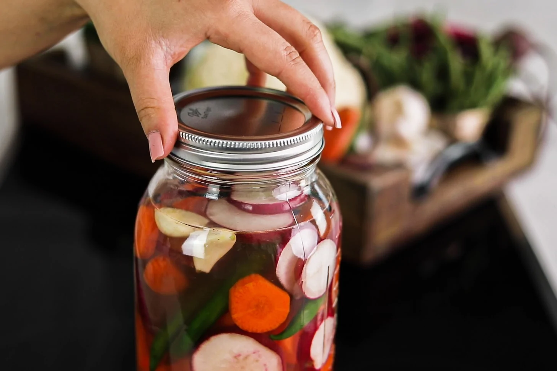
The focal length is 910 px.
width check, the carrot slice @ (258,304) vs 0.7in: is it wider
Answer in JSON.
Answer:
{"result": true}
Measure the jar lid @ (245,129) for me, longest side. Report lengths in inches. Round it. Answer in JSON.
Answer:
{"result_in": 3}
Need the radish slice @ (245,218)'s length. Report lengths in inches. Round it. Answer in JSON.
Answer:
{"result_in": 2}
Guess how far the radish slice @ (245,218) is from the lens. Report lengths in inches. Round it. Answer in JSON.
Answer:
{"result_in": 20}
